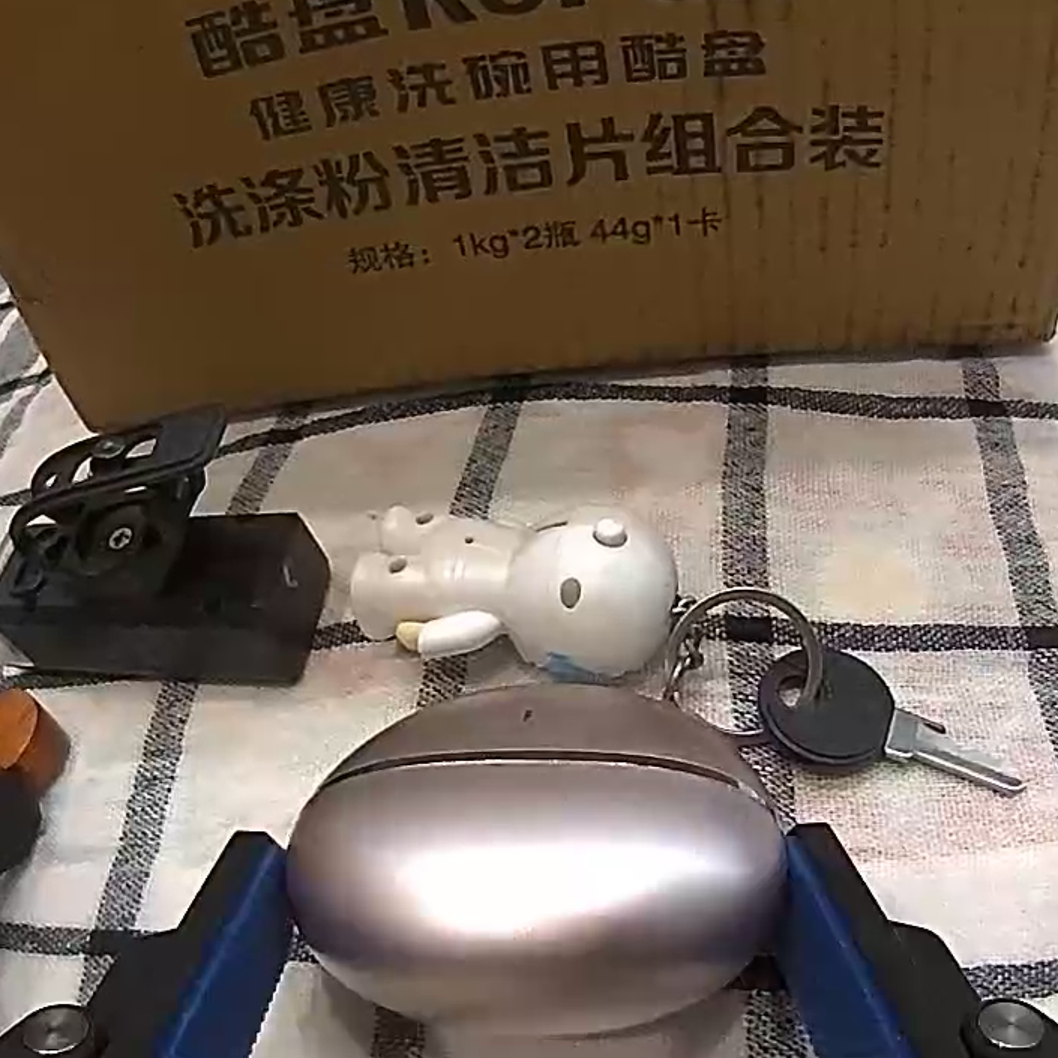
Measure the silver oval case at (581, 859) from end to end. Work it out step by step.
Real size ≈ 5.9 cm
Opposite edges: (288, 859), (782, 859)
Size in pixels = 782 − 288 = 494 px
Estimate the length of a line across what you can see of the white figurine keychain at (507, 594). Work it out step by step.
Real size ≈ 5.1 cm
Opposite edges: (350, 594), (676, 594)
Size in pixels = 676 − 350 = 326 px
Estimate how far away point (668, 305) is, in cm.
17.6
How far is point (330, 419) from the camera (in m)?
0.203
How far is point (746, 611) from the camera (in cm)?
15.3
